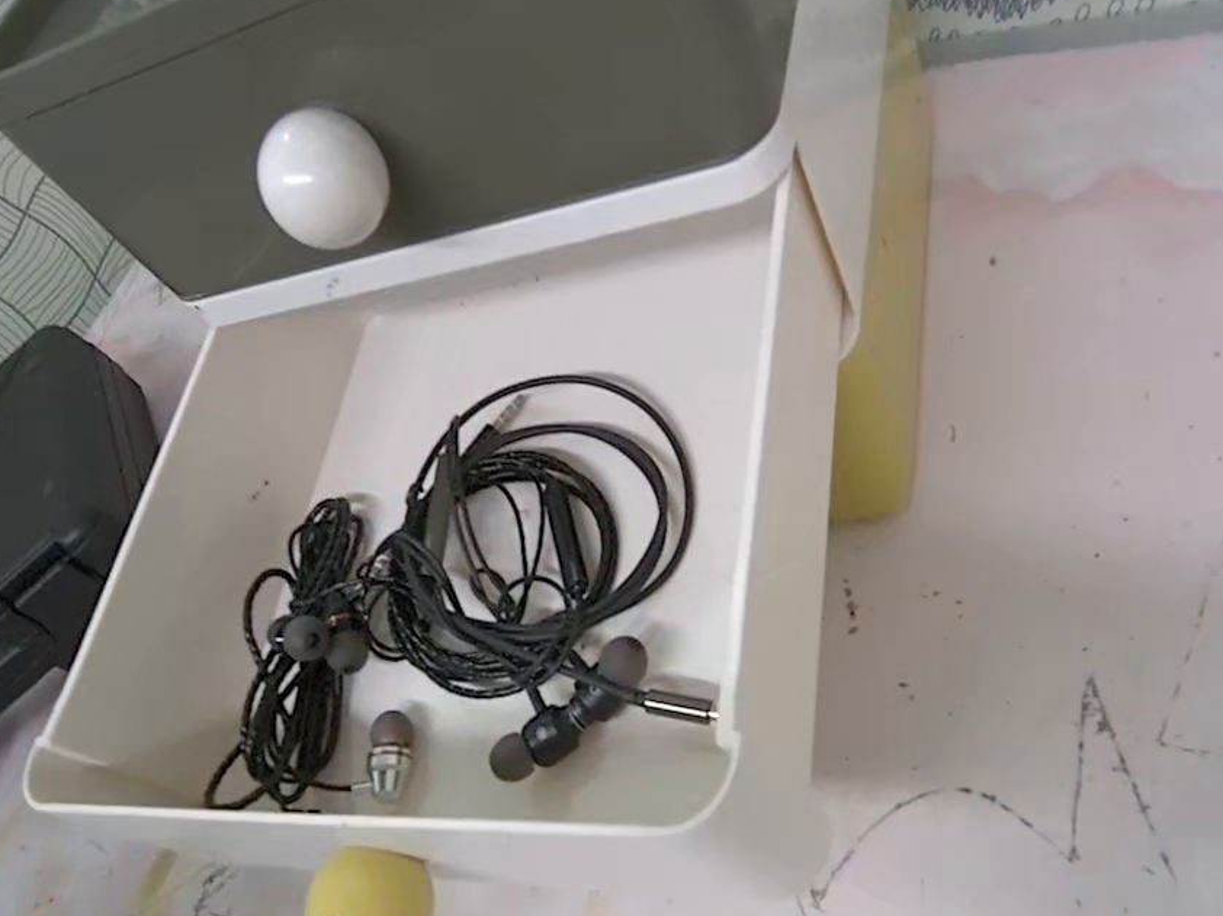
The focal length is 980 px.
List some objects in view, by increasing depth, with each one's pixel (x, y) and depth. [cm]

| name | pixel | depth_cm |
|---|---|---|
| black wired earphones | [475, 626] | 26.3 |
| black wired earphones | [291, 716] | 27.9 |
| white drawer | [728, 318] | 29.5 |

